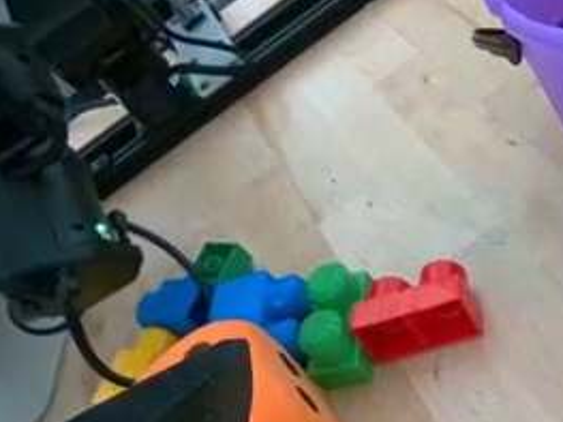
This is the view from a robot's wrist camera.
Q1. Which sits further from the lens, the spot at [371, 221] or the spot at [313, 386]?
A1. the spot at [371, 221]

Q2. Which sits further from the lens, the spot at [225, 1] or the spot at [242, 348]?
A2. the spot at [225, 1]

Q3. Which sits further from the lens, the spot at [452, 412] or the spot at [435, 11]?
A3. the spot at [435, 11]

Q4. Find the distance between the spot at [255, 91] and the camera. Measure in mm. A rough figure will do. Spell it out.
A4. six hundred forty millimetres

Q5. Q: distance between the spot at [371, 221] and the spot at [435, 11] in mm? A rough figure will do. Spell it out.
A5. two hundred seventeen millimetres

